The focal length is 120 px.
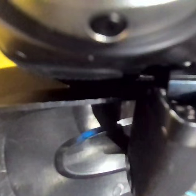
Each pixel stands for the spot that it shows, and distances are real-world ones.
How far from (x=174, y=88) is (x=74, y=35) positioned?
4.3 cm

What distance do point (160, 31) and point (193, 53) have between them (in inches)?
1.24

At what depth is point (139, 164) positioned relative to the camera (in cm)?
6.4

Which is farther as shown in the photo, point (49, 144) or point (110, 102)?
point (49, 144)

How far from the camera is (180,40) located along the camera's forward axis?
2.40 inches

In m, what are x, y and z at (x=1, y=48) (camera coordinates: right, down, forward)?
(-0.044, -0.022, 0.061)

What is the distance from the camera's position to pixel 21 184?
97mm

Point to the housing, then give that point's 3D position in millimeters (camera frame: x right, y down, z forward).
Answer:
(21, 143), at (-58, 35, 97)

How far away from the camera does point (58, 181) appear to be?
0.106 m

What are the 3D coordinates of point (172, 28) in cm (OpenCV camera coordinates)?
(3.5, -3.3, 5.7)

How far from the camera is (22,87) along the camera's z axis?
68mm

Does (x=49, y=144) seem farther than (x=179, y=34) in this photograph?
Yes

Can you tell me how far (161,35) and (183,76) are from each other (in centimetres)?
2.5

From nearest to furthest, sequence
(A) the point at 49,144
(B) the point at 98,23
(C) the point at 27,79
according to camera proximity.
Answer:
(B) the point at 98,23 → (C) the point at 27,79 → (A) the point at 49,144

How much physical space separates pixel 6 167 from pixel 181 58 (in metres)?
0.130

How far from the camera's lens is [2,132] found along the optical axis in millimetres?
81

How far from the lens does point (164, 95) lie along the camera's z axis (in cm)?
4.7

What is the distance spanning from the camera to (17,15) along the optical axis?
0.046 m
